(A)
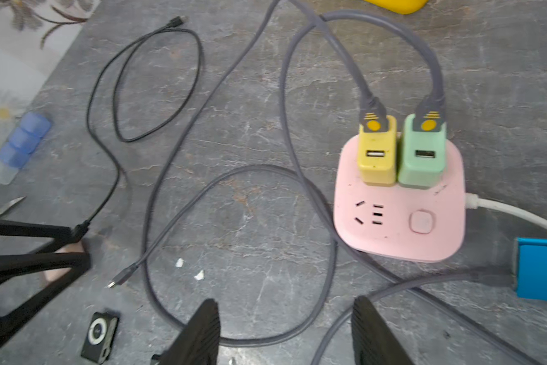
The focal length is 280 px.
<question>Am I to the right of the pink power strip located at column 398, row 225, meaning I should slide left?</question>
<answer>no</answer>
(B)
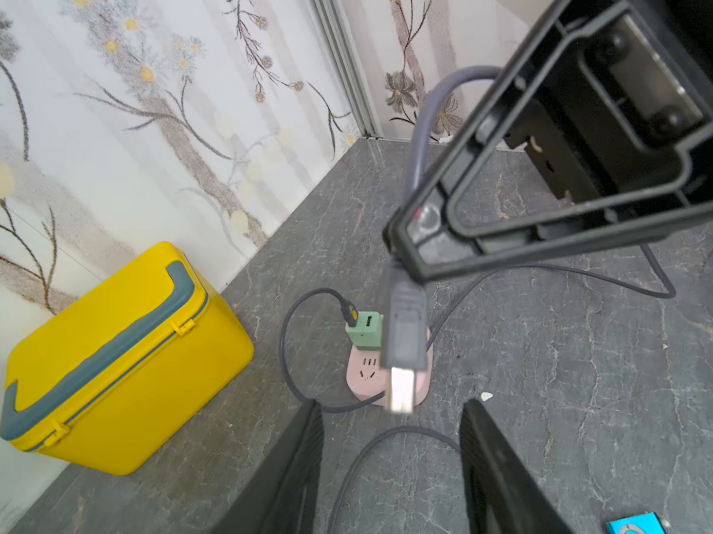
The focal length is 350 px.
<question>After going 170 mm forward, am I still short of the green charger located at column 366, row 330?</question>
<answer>yes</answer>
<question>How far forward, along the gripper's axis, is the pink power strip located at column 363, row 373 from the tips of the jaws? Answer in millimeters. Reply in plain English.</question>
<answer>Still 224 mm.</answer>
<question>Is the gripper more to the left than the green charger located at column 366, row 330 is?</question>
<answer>no</answer>
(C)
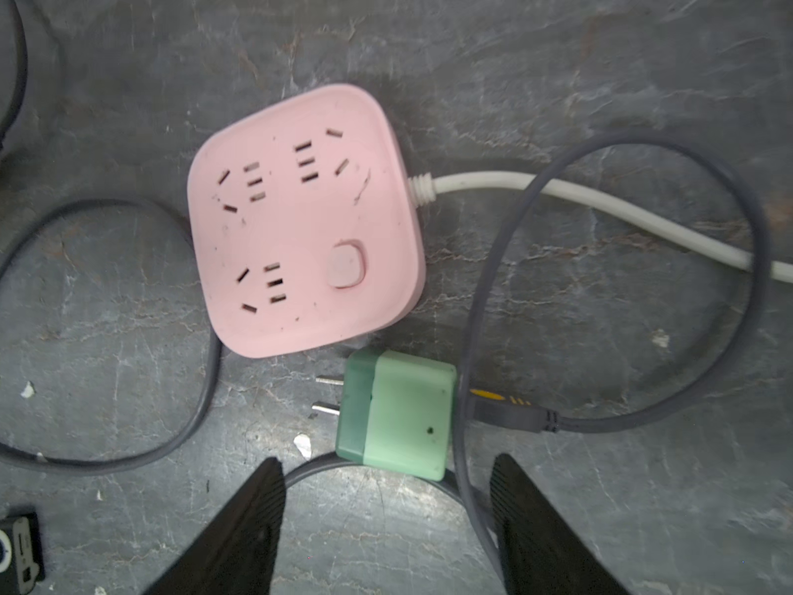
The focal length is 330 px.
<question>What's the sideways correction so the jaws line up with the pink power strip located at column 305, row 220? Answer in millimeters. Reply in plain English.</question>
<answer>About 32 mm left.</answer>
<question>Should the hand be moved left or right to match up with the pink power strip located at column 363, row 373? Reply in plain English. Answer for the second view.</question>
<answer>Left, that's it.</answer>
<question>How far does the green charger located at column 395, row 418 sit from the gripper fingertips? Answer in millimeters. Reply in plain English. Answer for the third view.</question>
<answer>Around 35 mm, I'd say.</answer>
